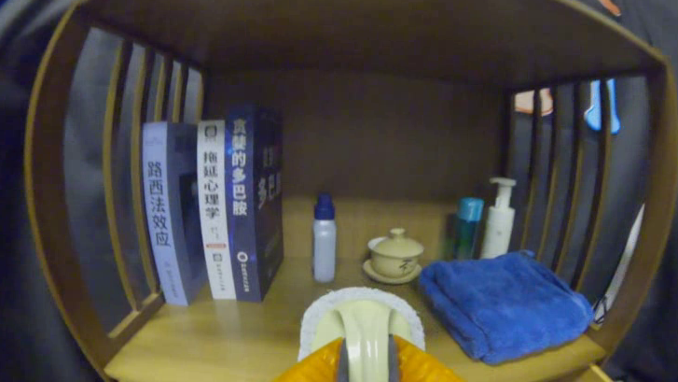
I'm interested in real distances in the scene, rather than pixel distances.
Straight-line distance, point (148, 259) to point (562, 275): 53.4 cm.
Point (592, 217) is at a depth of 27.7 cm.
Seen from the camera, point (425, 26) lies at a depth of 26.8 cm.
